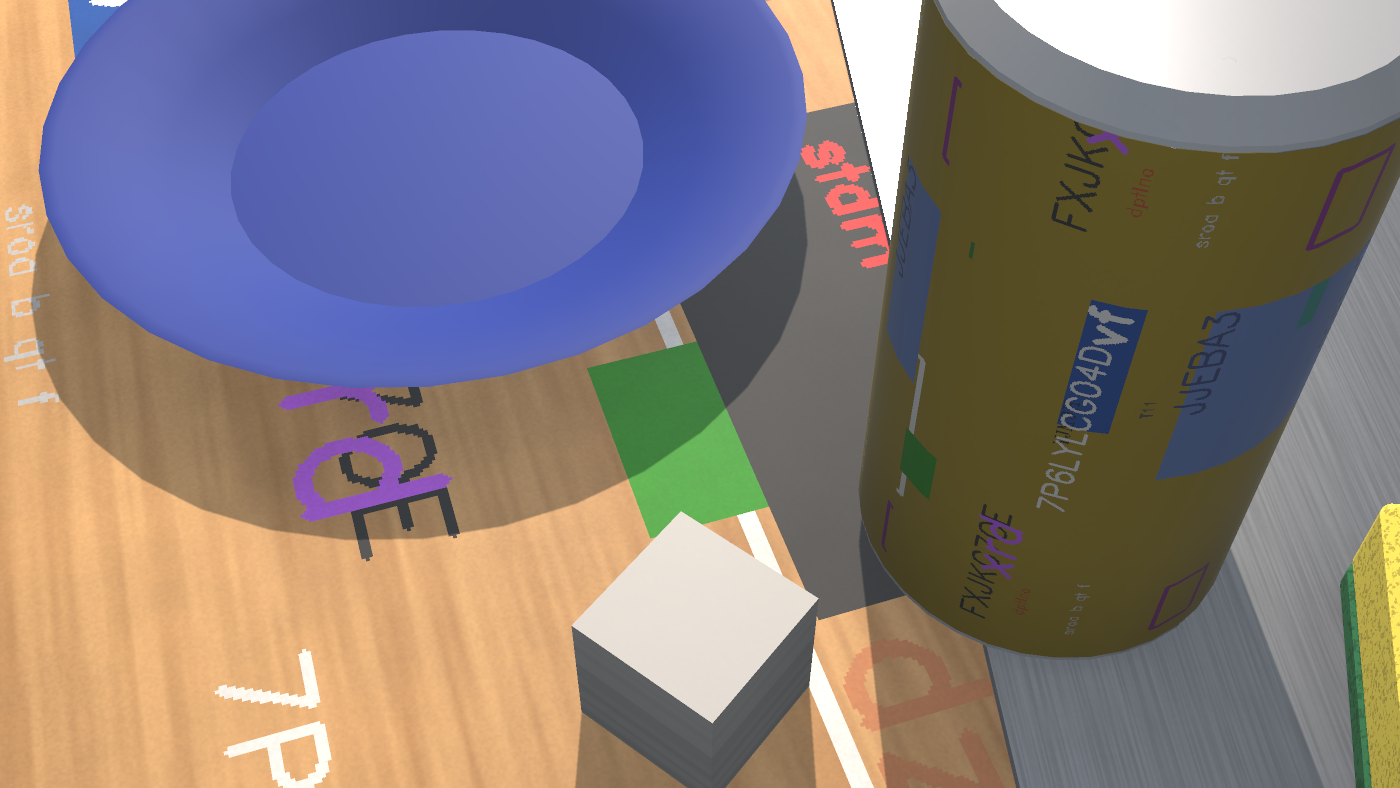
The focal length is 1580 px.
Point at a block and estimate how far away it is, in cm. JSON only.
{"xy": [695, 654], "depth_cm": 24.3}
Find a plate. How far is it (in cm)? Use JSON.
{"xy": [416, 174], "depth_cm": 34.8}
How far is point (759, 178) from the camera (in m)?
0.326
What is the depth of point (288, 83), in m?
0.368
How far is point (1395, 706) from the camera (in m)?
0.243
